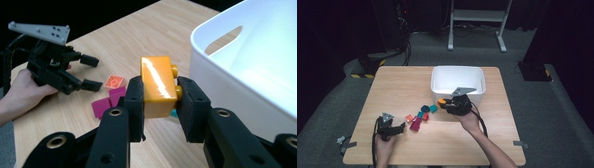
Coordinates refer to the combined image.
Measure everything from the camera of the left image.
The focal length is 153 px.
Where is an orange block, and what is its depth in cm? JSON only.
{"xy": [157, 85], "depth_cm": 9.9}
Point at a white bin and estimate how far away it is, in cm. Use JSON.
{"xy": [252, 55], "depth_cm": 27.6}
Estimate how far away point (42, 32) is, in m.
0.243
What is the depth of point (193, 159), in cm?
22.1
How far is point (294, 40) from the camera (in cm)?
22.2
